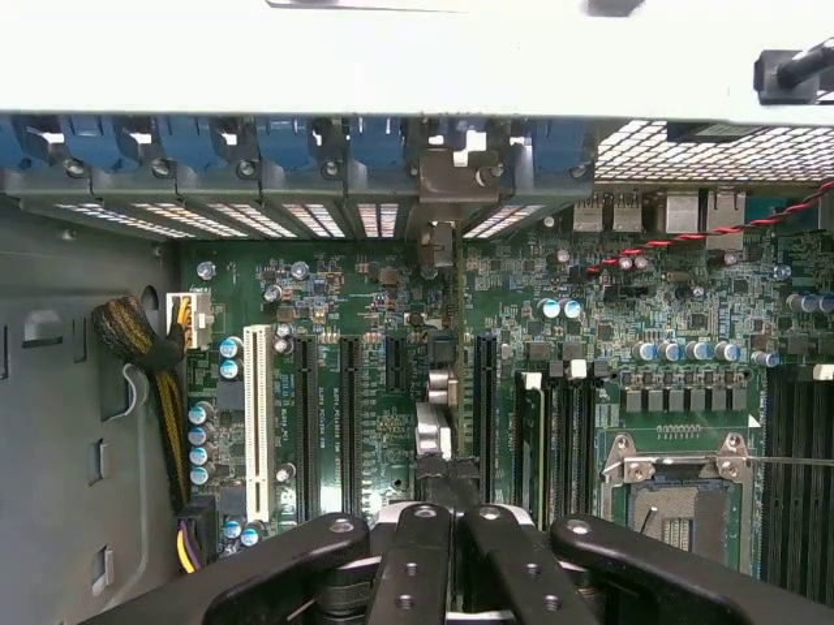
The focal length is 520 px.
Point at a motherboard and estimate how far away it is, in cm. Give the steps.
Position in the image: (603, 393)
Endpoints: (187, 379), (768, 400)
Size in pixels = sqrt((768 - 187)^2 + (400 - 379)^2) = 581 px
Physical size: about 27.6 cm
Distance from the camera = focal length * physical size / size in pixels = 520 * 27.6 / 581 = 24.7 cm
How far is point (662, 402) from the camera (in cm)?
23.7
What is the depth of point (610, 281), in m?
0.240
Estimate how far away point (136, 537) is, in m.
0.200
